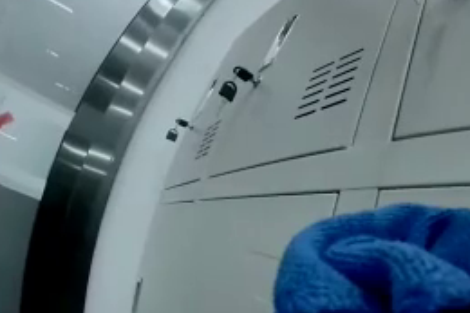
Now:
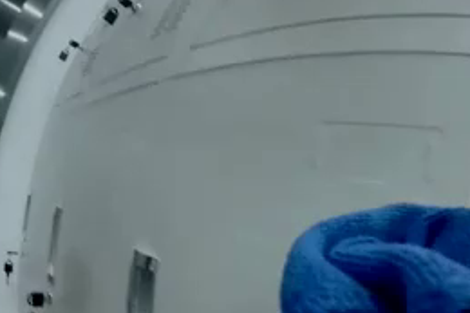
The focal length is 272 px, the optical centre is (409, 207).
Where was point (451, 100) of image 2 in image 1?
out of view
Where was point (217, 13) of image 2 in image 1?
[430, 79]
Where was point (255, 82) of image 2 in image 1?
out of view
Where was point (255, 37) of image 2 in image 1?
out of view
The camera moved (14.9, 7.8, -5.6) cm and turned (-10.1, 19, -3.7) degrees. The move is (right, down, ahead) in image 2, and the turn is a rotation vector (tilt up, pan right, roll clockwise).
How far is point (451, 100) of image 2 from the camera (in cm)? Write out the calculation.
In image 1: out of view, so can't triangulate
Depth ≈ 13.3 cm
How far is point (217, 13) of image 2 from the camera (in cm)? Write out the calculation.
In image 1: (430, 79)
Lens distortion: too large to triangulate
Depth ≈ 19.2 cm
